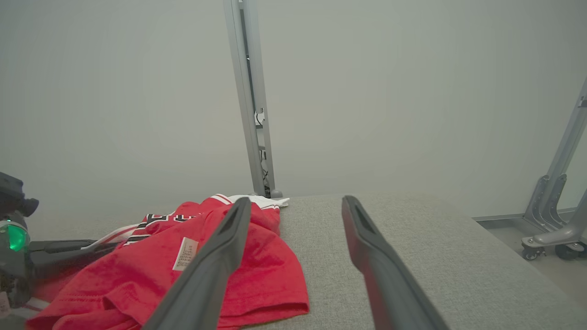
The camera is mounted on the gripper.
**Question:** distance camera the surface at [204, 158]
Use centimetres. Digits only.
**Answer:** 66.7

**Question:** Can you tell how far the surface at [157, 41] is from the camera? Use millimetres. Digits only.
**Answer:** 548

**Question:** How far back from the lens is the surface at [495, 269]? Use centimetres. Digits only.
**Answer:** 24.6

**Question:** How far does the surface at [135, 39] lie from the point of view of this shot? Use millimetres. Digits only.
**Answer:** 541

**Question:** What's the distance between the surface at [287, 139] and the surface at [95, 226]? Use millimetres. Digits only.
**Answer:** 469

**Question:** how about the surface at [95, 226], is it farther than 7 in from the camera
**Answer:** yes

